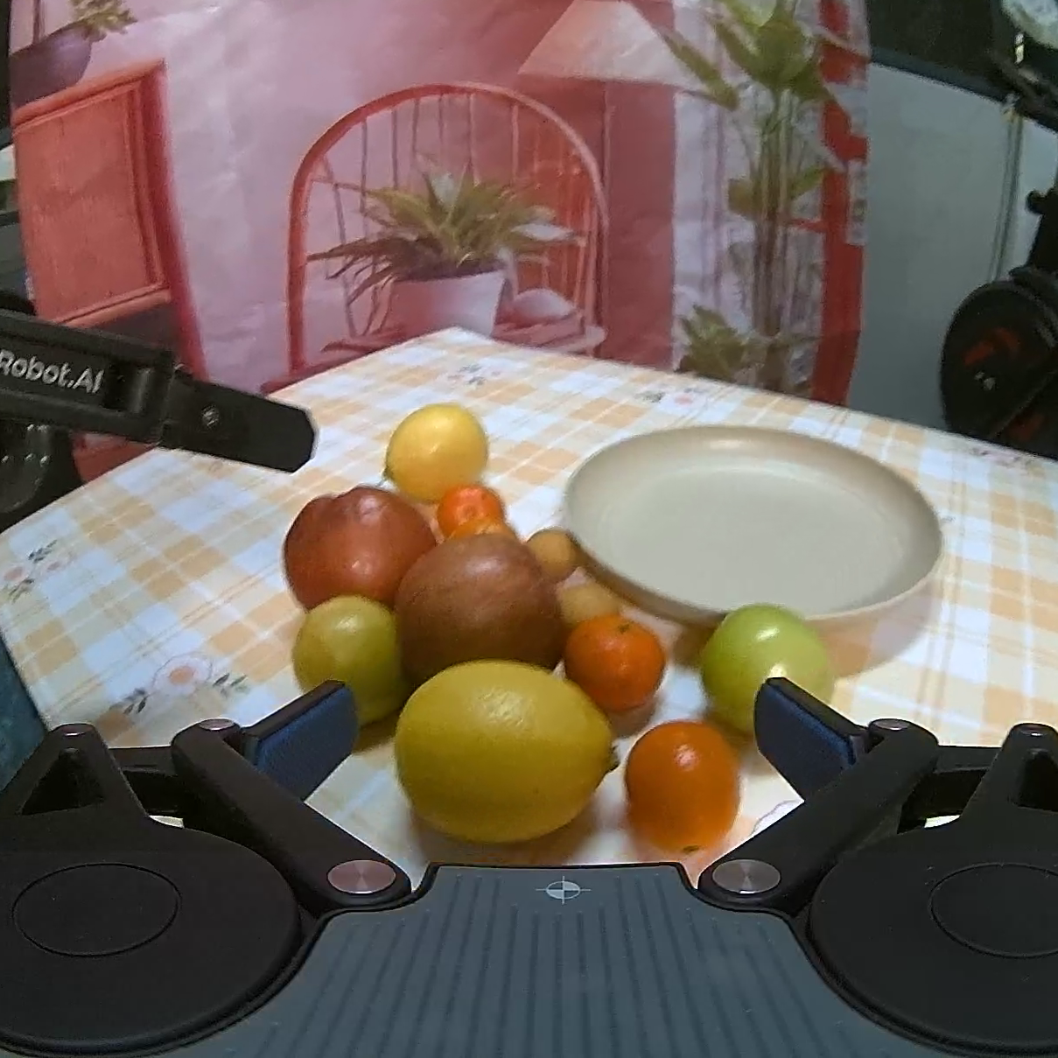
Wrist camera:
| depth at the shallow beige plate (m) | 0.346 |
| breadth of the lemon at pixel [505, 752] (m) | 0.063 |
| more distant: the lemon at pixel [505, 752] or the green apple at pixel [762, 641] | green apple |
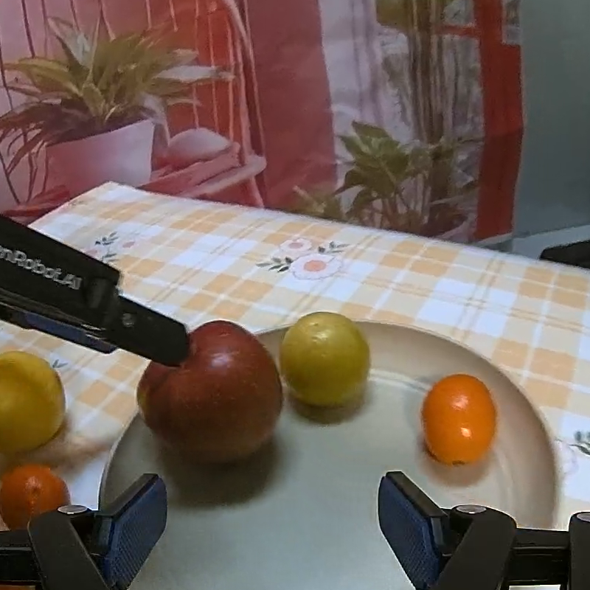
| depth at the plate (m) | 0.223 |
| breadth of the apple (m) | 0.059 |
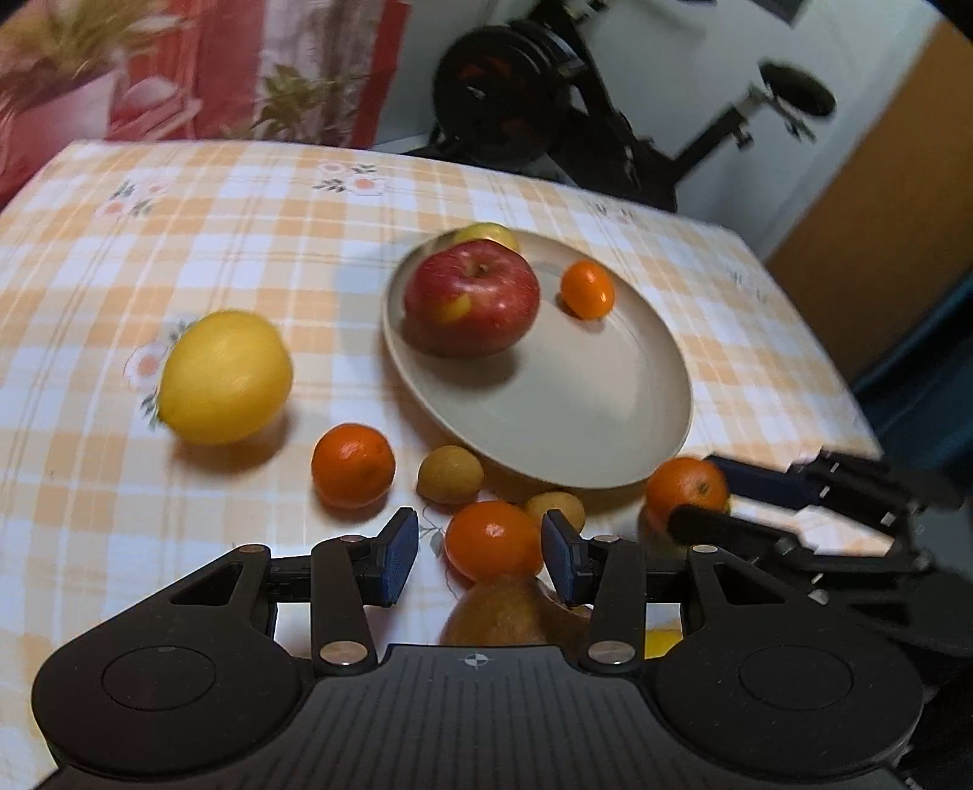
| depth at the plate (m) | 0.264 |
| breadth of the red apple (m) | 0.068 |
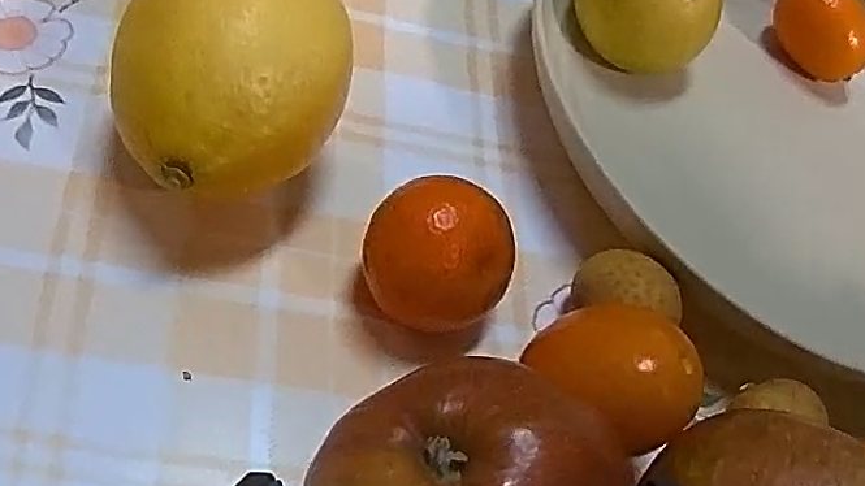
| depth at the small orange at pixel [439, 239] (m) | 0.211 |
